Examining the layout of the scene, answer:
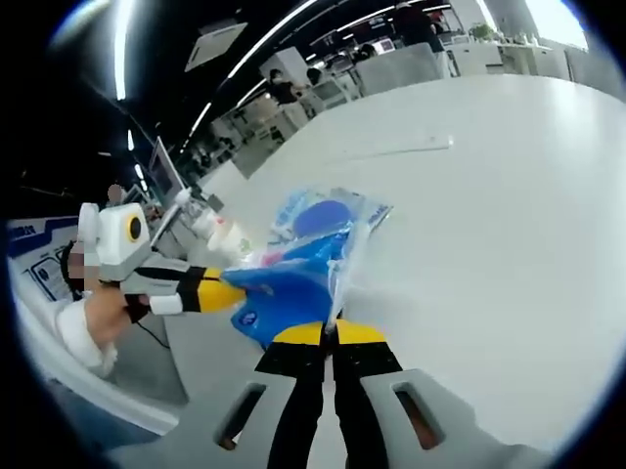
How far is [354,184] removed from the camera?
0.36 meters

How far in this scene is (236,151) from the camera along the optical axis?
4.50m

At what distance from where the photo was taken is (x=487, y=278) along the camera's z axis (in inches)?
5.60

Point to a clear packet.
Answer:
(332,215)

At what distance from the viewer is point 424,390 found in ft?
0.14

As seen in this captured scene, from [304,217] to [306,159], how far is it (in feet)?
1.00

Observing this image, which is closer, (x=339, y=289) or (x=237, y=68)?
(x=339, y=289)

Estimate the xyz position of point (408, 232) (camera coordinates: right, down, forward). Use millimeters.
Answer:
(97, 5, 230)

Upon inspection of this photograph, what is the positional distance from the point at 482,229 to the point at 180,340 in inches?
21.80

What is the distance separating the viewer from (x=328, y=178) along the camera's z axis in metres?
0.43

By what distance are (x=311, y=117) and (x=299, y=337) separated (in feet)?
13.21

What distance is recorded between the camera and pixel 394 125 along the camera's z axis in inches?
17.86

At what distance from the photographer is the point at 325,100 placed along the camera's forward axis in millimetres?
2633

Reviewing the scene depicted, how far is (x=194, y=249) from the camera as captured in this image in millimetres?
620

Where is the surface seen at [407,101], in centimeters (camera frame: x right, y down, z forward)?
(27.1, -42.0, 55.4)

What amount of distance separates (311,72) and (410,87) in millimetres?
2307

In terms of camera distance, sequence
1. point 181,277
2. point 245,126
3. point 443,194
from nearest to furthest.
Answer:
point 181,277
point 443,194
point 245,126

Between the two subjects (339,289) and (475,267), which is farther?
(475,267)
